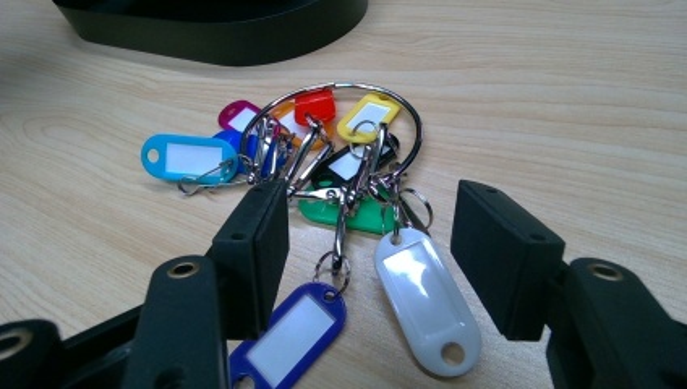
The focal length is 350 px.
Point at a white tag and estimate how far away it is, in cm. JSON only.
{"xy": [425, 295], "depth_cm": 11.4}
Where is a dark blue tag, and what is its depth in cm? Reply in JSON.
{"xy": [289, 333], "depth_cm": 11.7}
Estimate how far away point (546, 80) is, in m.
0.187
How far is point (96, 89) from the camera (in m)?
0.249
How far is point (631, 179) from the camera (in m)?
0.142
